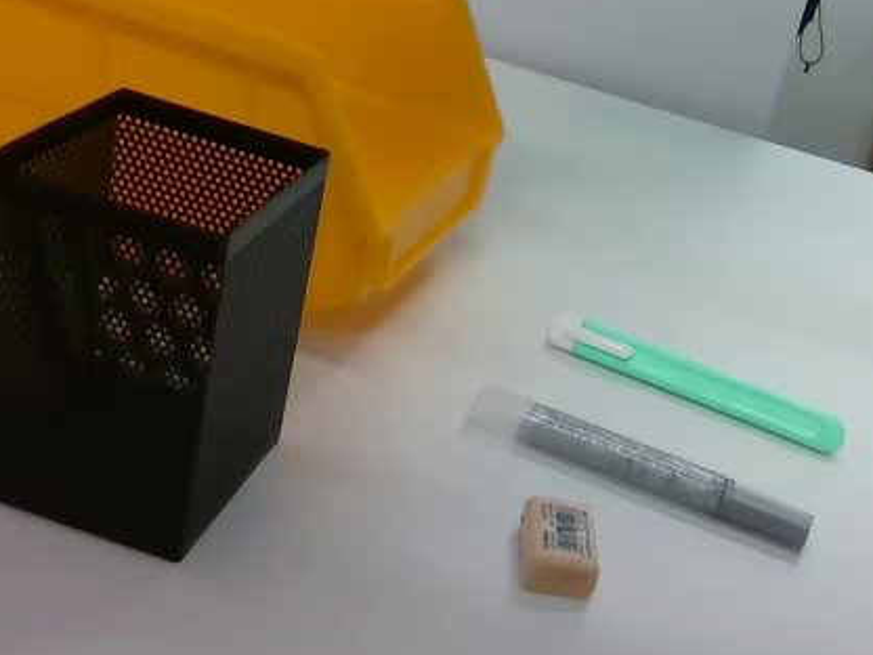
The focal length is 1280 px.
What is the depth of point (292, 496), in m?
0.413
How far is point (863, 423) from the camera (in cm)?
54.5
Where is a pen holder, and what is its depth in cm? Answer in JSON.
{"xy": [147, 227], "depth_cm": 33.8}
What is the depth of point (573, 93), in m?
0.855
